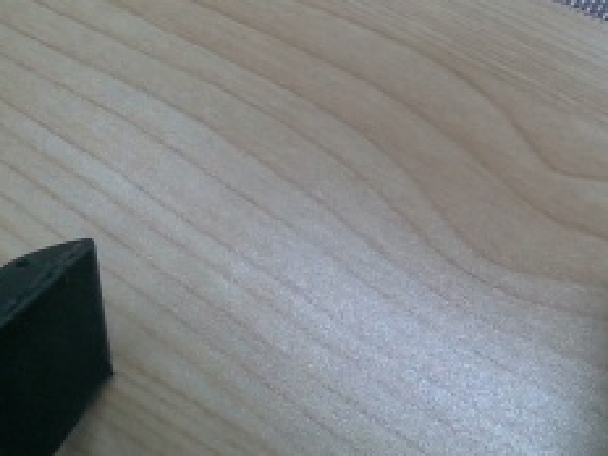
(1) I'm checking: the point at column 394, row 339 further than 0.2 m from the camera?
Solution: Nope
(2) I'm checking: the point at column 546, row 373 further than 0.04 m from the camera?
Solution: Yep
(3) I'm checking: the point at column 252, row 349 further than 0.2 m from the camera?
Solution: Nope
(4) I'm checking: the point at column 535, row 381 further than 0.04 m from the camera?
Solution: Yep
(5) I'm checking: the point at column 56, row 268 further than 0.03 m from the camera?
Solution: Yep
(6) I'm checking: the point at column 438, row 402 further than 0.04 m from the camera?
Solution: Yep
